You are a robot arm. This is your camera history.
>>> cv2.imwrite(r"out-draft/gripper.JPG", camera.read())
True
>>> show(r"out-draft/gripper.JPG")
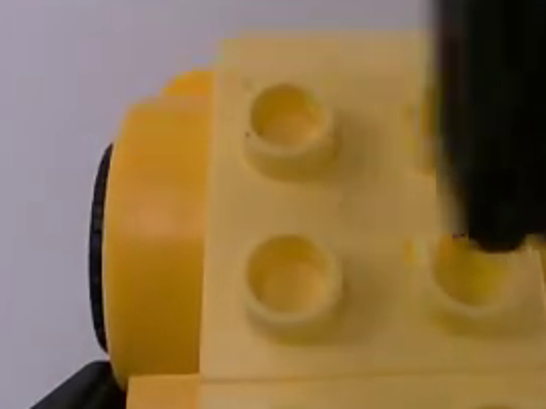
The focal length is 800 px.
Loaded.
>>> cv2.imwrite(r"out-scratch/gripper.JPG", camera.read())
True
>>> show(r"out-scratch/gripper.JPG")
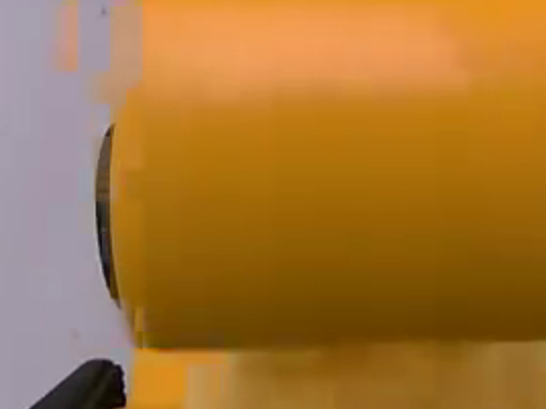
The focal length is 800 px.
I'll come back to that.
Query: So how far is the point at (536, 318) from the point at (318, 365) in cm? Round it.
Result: 2
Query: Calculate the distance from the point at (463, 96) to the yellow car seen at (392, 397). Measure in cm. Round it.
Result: 3
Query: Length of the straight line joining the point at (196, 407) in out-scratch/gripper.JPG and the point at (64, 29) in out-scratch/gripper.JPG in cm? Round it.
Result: 11
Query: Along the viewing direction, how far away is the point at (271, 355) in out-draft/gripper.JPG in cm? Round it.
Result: 7
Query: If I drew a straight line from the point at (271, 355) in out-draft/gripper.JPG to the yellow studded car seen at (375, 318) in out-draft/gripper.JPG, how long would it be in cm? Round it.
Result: 1
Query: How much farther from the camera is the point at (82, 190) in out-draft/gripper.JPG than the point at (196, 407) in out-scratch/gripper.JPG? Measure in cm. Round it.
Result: 5
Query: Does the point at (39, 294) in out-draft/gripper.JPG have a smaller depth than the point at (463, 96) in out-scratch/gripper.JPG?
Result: No
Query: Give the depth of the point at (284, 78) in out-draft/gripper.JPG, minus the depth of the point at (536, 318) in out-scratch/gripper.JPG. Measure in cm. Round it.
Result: 2
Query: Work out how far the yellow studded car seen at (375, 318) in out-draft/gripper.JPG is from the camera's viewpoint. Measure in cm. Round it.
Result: 7
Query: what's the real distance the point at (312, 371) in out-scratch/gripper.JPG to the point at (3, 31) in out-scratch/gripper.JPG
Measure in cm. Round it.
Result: 12
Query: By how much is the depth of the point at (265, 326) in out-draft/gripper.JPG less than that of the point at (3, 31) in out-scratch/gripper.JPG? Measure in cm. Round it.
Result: 10
